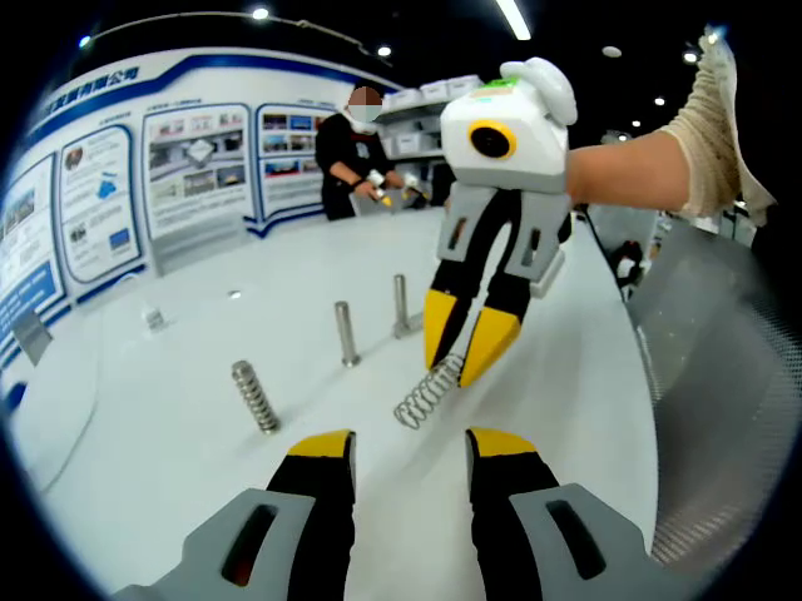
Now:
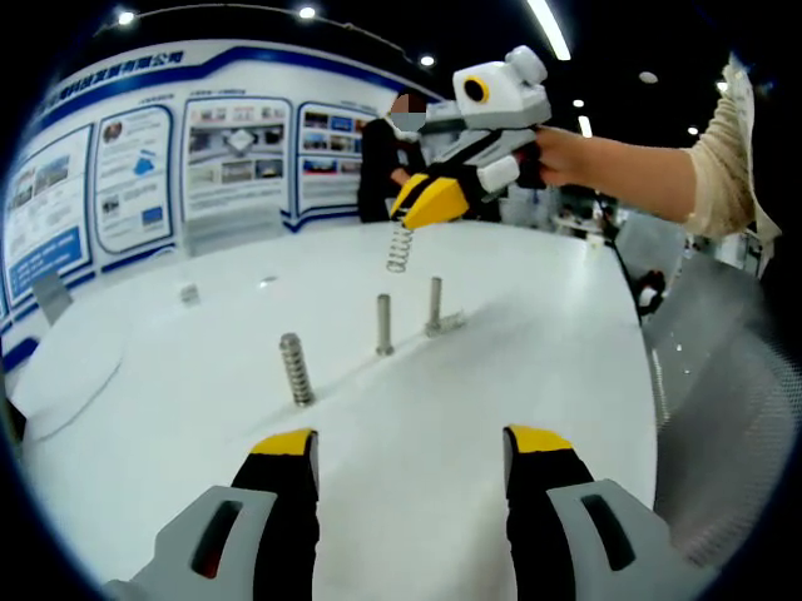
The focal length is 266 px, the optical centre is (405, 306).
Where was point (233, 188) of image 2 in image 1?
[197, 200]
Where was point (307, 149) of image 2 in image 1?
[268, 152]
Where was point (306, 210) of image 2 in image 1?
[271, 214]
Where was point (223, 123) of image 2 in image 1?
[182, 135]
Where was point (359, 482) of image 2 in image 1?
hidden
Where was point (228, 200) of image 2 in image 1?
[193, 213]
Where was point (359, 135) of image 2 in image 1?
[317, 133]
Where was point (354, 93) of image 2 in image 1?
[310, 90]
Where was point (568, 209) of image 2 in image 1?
hidden
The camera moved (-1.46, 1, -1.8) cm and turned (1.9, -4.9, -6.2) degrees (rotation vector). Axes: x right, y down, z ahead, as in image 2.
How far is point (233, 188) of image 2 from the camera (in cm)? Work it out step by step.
In image 1: (197, 200)
Lens distortion: too large to triangulate
Depth by eye ≈ 158.1 cm
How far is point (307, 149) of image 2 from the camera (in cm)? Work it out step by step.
In image 1: (268, 152)
Lens distortion: too large to triangulate
Depth by eye ≈ 192.8 cm
